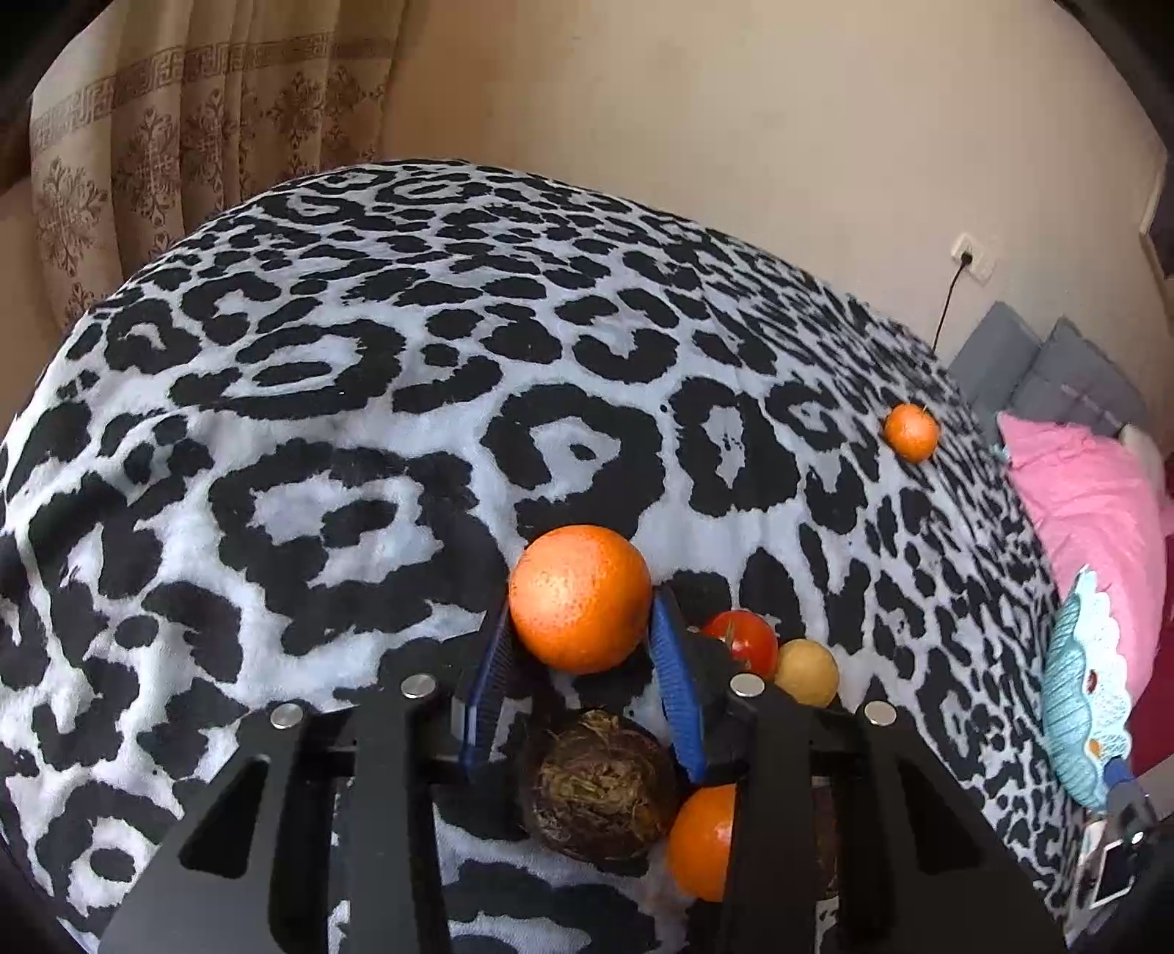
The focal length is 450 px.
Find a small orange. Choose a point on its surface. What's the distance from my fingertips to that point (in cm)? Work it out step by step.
Where the fingertips would meet: at (580, 602), depth ≈ 13.1 cm
Small orange: at (580, 584), depth ≈ 10.2 cm
Ahead = object depth − fingertip depth = 10.2 − 13.1 = -2.9 cm
Right of the fingertips ≈ 0.0 cm
Down from the fingertips ≈ -1.2 cm
Total distance = √(ahead² + right² + down²) = √((-2.9)² + 0.0² + (-1.2)²) = 3.1 cm
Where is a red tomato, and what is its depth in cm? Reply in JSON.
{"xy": [748, 634], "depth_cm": 12.3}
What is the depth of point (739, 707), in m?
0.070
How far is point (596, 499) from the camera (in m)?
0.158
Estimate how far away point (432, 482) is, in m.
0.143
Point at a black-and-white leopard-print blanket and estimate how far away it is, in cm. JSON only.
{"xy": [295, 455], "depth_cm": 12.7}
